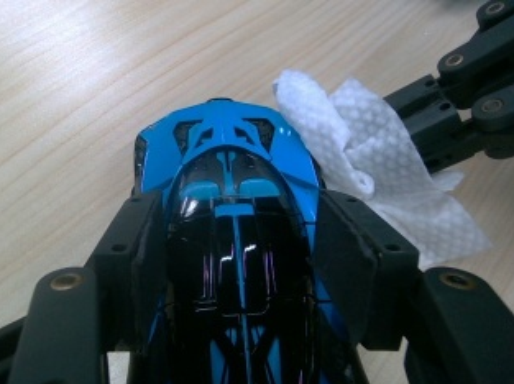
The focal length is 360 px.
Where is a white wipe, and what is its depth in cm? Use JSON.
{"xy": [350, 127], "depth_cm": 11.4}
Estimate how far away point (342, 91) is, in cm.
12.2
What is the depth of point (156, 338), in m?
0.082
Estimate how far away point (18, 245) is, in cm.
13.7
